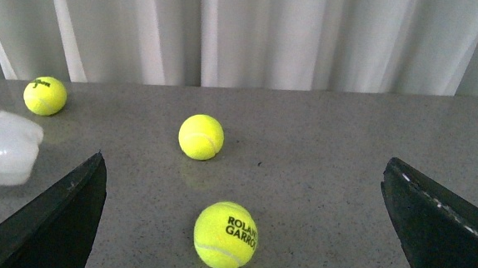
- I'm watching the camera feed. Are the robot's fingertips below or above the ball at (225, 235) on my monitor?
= Above.
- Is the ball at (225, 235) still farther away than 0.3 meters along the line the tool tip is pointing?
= No.
